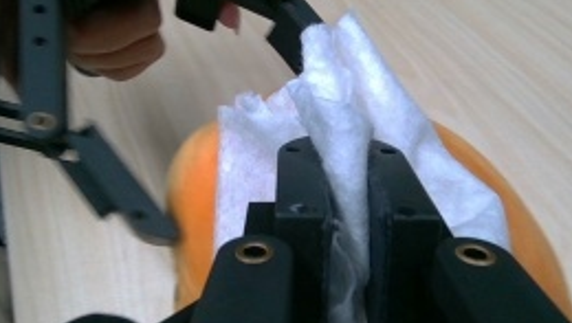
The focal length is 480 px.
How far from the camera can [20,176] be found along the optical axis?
0.288 metres

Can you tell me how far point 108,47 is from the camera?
0.609 ft

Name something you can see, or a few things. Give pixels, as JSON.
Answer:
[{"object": "ball", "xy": [526, 244]}, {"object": "crumpled white wipe", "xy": [350, 108]}]

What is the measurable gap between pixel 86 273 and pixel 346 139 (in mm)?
197

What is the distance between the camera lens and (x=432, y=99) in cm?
28.8

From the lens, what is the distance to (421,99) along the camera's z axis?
289mm

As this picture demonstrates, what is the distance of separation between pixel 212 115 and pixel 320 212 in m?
0.239

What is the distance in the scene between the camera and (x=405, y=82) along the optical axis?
299mm

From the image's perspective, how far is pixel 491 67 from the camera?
30.0 centimetres

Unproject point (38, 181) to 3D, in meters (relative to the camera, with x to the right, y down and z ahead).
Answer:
(-0.147, 0.012, 0.284)

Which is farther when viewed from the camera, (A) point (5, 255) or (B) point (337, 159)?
(A) point (5, 255)

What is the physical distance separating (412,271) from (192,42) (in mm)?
307

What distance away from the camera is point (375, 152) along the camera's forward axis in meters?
0.097

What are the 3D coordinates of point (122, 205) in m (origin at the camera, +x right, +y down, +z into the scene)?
(-0.044, 0.012, 0.129)

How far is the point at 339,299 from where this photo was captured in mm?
84

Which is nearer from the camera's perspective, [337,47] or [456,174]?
[456,174]

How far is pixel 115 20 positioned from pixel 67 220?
0.134 m

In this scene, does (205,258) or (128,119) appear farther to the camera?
(128,119)
